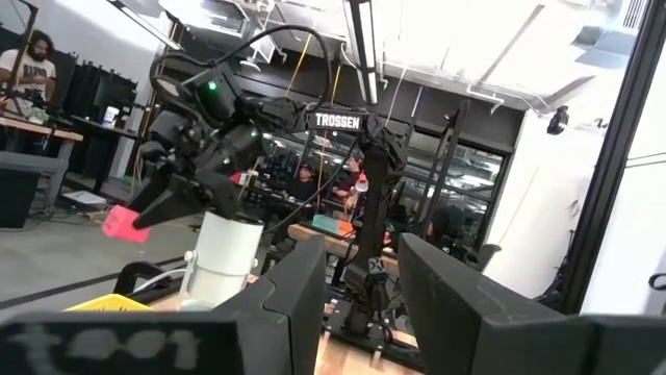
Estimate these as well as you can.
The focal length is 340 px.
As seen in the photo, which lies farther from the camera: the point at column 154, row 41 or the point at column 635, row 113? Answer in JSON.
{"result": "point at column 154, row 41"}

Depth reading at the point at column 87, row 125 (metres)? Answer in JSON.
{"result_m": 3.65}

Which is closer to where the photo was taken from, the point at column 150, row 43 or the point at column 169, row 166? Answer in JSON.
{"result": "point at column 169, row 166"}

